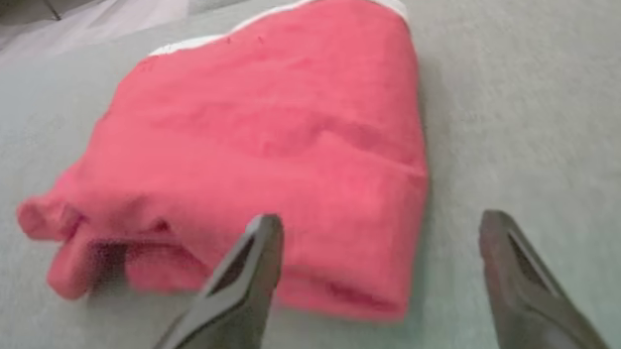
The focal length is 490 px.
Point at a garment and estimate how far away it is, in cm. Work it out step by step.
Location: (259, 122)
Endpoints: (94, 129), (425, 154)
Apparent size = sqrt((425 - 94)^2 + (154 - 129)^2) = 332 px
Actual size: about 13.4 cm
Distance = focal length * actual size / apparent size = 490 * 13.4 / 332 = 19.8 cm
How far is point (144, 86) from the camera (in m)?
0.219
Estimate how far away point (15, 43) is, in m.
1.941
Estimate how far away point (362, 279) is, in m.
0.146
